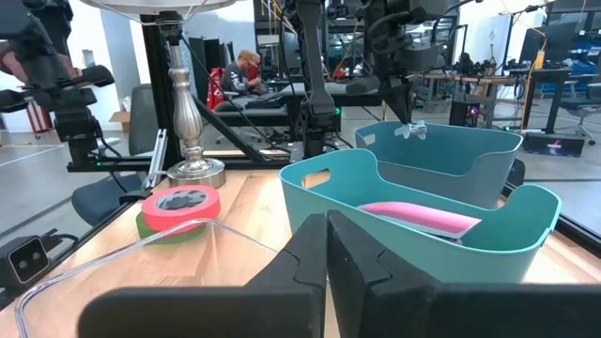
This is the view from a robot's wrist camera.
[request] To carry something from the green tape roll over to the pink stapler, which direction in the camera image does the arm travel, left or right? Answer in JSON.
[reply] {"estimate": "right"}
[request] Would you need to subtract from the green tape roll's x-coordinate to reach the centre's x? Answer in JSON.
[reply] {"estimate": "no"}
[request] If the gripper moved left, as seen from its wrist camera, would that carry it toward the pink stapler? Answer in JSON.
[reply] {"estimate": "no"}
